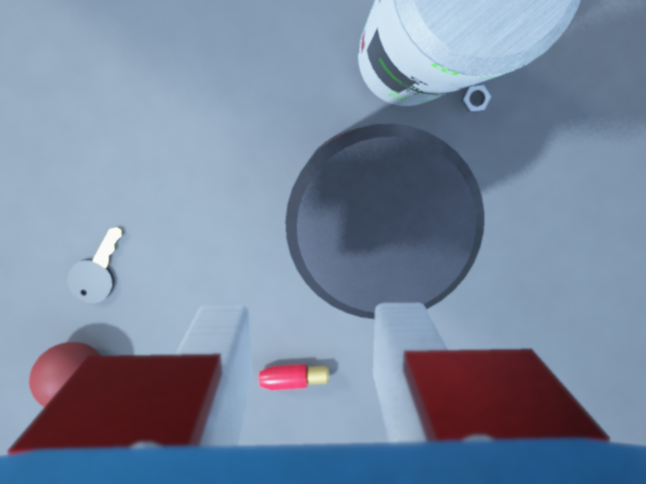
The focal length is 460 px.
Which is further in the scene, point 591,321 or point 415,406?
point 591,321

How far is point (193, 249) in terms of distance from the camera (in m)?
0.276

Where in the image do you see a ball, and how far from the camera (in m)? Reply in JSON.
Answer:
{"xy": [57, 368], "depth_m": 0.255}

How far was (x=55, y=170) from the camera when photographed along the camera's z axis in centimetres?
26.6

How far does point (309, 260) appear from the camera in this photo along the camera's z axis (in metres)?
0.152

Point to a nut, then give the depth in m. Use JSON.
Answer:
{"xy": [483, 98], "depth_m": 0.253}

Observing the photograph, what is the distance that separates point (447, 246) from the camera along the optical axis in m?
0.150

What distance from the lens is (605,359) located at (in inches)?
11.48

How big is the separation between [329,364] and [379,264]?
0.518 ft

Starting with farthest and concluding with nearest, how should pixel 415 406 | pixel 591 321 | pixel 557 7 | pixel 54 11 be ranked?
pixel 591 321 > pixel 54 11 > pixel 557 7 > pixel 415 406

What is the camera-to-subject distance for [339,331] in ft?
0.944

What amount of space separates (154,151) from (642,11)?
0.909ft

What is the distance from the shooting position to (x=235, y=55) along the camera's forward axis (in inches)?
9.94

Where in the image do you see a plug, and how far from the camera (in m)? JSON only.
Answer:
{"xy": [293, 376], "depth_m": 0.280}

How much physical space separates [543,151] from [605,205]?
1.96 inches

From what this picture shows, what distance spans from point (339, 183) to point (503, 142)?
15.6 centimetres

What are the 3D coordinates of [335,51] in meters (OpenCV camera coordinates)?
(0.007, -0.104, 0.252)

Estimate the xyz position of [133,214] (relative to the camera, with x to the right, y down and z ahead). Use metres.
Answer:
(-0.111, -0.016, 0.272)

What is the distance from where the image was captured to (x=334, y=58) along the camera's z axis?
0.829 ft

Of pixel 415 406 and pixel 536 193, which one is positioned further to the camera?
pixel 536 193

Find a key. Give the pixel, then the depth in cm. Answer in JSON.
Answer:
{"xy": [95, 272], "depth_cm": 27.6}

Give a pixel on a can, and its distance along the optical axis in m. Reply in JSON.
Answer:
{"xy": [384, 219], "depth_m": 0.149}
